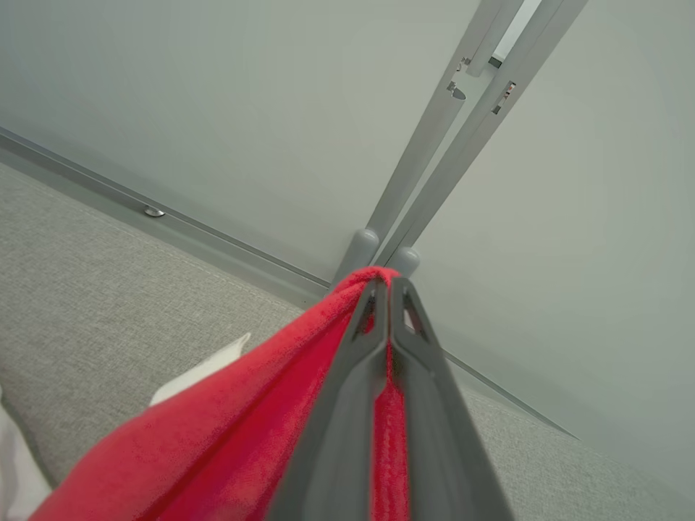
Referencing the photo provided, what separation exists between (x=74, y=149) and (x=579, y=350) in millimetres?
899

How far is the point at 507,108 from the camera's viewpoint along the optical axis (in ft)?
1.215

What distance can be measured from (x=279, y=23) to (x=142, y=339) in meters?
0.344

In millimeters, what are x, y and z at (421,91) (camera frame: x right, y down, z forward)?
(82, -186, 386)

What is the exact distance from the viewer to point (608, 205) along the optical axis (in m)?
0.400

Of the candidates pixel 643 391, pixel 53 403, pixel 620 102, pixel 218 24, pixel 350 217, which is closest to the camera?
pixel 53 403

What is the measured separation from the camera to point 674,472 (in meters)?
0.648

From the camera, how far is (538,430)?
30.6cm

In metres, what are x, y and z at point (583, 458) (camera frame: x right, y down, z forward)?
(0.209, 0.176, 0.297)

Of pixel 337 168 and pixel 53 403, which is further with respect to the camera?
pixel 337 168

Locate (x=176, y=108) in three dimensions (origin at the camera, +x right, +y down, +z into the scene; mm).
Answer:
(-230, -204, 494)

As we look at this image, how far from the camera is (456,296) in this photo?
57.6 centimetres

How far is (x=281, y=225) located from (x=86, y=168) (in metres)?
0.350

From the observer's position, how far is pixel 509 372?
0.647 meters

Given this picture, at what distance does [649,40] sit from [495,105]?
14.2 centimetres

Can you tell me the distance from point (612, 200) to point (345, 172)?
0.329 m

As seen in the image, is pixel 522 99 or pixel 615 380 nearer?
pixel 522 99

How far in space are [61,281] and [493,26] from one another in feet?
1.353

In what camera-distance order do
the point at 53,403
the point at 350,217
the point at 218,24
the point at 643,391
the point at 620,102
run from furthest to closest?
the point at 643,391
the point at 350,217
the point at 218,24
the point at 620,102
the point at 53,403

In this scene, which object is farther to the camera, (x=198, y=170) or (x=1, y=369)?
(x=198, y=170)

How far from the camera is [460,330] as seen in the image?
0.627 metres

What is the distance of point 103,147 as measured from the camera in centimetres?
58.5

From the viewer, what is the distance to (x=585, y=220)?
42.1 centimetres
